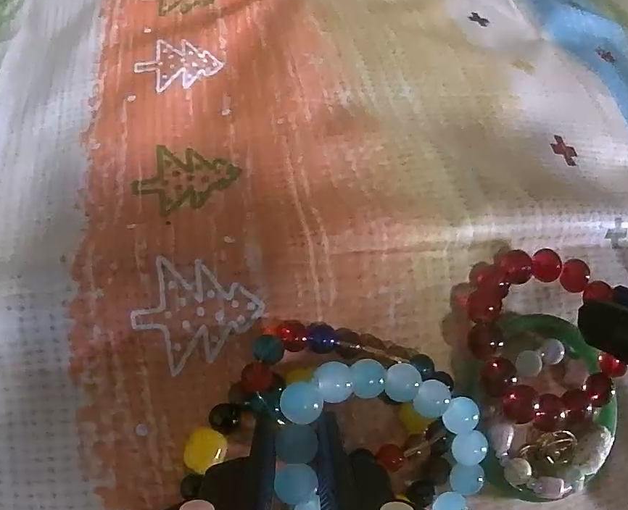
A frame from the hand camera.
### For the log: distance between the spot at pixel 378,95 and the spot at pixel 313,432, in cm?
approx. 15.5 cm

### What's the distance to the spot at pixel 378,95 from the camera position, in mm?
approx. 202 mm

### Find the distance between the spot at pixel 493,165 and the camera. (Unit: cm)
approx. 18.9 cm

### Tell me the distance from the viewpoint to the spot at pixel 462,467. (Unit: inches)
approx. 4.9 in

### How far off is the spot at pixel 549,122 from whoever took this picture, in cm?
approx. 21.7 cm

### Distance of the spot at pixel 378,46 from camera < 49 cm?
yep

